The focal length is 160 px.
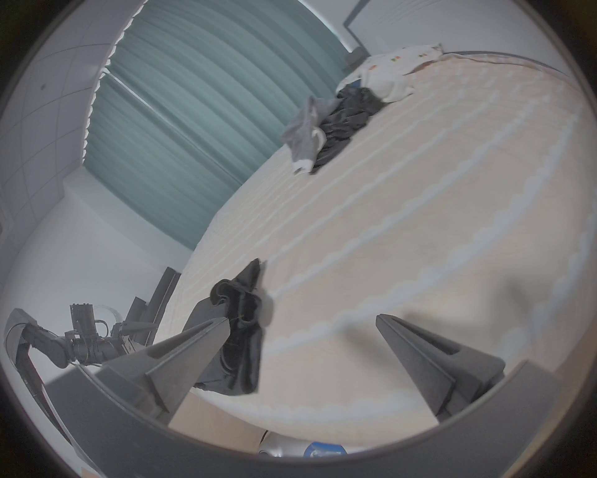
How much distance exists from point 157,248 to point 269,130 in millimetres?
2310

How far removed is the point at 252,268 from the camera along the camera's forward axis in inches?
11.18

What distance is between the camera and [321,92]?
44.55 inches

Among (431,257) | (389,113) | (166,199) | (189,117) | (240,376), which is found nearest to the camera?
(431,257)

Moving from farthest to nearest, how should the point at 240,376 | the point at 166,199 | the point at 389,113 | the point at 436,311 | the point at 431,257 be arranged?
the point at 166,199, the point at 389,113, the point at 240,376, the point at 431,257, the point at 436,311

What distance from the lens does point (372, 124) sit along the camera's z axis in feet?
1.08

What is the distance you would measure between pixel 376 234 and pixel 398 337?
12.1 cm

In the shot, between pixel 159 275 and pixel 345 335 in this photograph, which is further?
pixel 159 275

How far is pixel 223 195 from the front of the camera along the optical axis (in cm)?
183.7

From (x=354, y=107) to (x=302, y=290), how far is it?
17.92 inches

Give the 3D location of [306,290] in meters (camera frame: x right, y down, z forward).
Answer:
(0.010, 0.062, 0.191)

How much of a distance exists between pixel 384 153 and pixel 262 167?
1.08m

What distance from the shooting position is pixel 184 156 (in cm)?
144.5

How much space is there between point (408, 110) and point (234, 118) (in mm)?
1574

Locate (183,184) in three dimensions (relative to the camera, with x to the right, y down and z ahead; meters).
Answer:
(-1.420, -0.674, 1.678)

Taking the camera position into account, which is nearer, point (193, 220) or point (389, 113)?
point (389, 113)

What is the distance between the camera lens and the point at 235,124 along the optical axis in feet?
4.26

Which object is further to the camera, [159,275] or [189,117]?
[159,275]

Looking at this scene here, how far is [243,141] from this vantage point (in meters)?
1.42

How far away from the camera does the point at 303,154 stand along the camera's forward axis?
0.40 metres

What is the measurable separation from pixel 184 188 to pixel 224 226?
148.7 centimetres

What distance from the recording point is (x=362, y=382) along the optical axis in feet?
0.30

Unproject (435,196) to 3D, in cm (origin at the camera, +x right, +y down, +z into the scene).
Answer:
(14.4, -4.5, 13.5)
